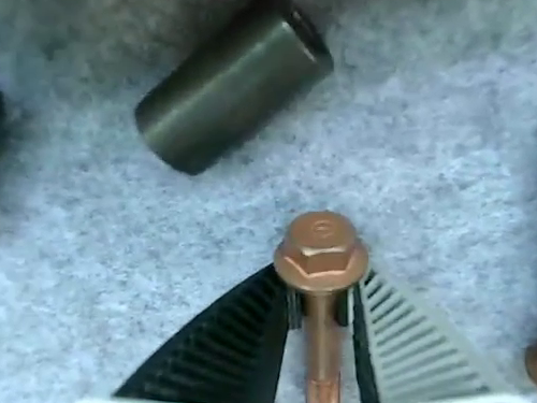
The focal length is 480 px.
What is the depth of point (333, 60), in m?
0.085
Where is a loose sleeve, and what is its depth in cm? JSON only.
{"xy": [233, 81], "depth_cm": 8.0}
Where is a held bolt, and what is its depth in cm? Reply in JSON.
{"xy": [319, 256], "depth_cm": 10.1}
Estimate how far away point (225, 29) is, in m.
0.080
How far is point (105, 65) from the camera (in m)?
0.094
